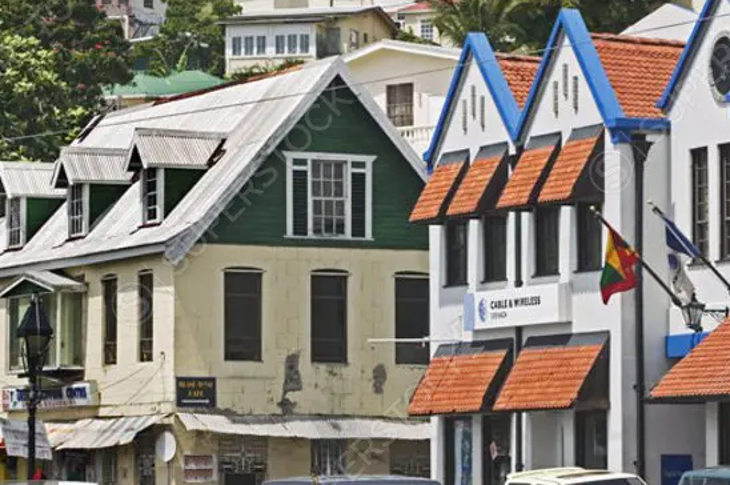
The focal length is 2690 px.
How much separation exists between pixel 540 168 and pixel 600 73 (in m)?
2.41

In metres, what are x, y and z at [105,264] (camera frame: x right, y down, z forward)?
(-5.59, 0.47, 58.07)

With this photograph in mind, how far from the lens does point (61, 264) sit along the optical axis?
59.3 m

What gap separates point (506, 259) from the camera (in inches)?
1979

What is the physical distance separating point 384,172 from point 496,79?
7984 mm

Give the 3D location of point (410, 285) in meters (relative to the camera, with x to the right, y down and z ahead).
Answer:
(0.99, 0.93, 57.98)

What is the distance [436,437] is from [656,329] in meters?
7.21

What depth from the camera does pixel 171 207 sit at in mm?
57041

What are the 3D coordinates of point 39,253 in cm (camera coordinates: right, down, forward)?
(-738, 26, 6093)

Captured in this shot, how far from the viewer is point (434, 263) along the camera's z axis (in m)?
52.9

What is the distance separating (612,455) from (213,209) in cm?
1272

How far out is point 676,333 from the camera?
46.0 meters

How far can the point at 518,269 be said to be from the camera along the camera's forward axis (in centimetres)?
4970

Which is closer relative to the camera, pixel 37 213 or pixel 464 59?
pixel 464 59

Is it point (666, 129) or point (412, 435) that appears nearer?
point (666, 129)

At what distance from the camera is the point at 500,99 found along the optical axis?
5029 centimetres

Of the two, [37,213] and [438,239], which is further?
[37,213]

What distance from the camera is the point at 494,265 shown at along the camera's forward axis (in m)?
50.9

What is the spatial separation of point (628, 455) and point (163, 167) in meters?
15.4

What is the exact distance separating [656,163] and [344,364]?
1245 centimetres

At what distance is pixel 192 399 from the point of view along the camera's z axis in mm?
54897
